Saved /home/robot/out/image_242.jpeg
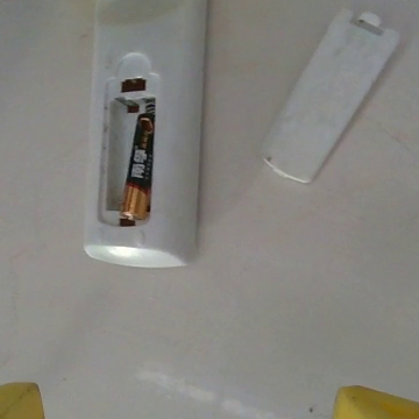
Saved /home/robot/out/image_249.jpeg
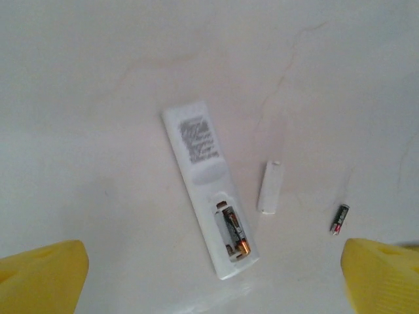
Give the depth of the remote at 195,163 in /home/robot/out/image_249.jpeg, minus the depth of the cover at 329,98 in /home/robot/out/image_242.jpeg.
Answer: 9.5 cm
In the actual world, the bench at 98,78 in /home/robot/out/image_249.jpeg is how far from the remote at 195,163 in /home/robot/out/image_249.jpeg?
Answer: 12.5 cm
